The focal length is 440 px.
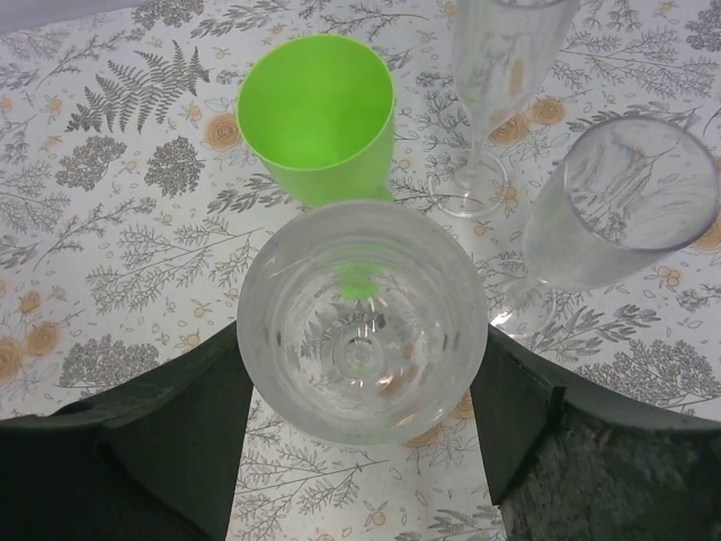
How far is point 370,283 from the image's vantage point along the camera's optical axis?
0.430ft

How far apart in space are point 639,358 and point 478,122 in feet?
0.727

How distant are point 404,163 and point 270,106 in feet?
0.551

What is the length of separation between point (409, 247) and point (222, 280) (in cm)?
29.5

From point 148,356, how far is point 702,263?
1.518 ft

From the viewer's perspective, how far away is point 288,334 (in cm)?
12.6

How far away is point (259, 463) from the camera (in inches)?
13.55

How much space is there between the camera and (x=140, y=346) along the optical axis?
37.8cm

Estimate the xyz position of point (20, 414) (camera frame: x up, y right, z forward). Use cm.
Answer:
(-11.9, -29.5, 37.4)

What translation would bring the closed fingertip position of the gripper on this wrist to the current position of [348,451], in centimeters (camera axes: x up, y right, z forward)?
(-11.7, -1.2, 19.1)

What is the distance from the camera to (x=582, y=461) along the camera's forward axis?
0.230 feet

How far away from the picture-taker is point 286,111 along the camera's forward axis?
0.873ft

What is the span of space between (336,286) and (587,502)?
0.270 feet

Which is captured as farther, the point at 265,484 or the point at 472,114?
the point at 265,484

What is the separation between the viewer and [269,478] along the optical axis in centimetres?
34.1

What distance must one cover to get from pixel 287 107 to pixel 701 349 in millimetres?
348

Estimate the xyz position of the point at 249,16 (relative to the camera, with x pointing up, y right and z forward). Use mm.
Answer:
(271, -120, 457)

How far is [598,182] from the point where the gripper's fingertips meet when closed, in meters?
0.113

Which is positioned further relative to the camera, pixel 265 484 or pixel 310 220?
pixel 265 484

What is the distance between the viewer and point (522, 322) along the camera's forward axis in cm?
35.1

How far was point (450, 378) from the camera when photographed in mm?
118

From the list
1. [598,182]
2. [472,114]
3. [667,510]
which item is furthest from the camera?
[472,114]

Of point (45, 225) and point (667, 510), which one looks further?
point (45, 225)

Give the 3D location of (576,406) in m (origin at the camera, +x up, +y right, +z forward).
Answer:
(-0.023, 0.037, 0.077)

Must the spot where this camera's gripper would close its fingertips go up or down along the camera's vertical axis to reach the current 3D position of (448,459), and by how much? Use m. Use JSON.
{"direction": "down", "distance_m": 0.120}

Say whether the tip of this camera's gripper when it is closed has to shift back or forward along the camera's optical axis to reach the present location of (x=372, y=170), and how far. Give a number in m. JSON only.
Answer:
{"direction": "forward", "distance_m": 0.095}

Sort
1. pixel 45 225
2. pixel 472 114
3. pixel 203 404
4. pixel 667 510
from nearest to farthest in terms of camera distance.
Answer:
pixel 667 510
pixel 203 404
pixel 472 114
pixel 45 225
